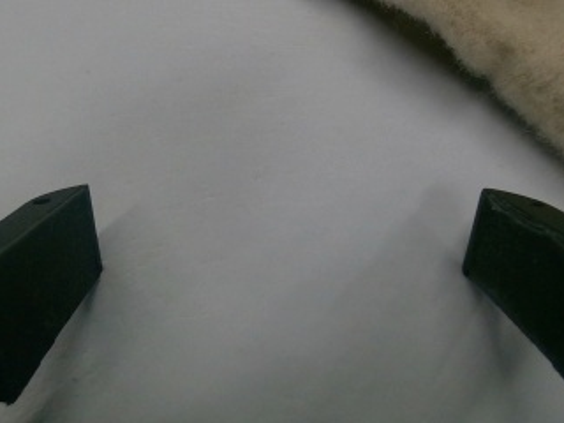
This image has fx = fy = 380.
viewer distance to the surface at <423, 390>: 9 cm
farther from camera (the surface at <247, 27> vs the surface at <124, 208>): the surface at <247, 27>
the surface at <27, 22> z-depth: 13 cm
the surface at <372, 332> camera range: 9 cm
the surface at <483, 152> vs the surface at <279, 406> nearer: the surface at <279, 406>
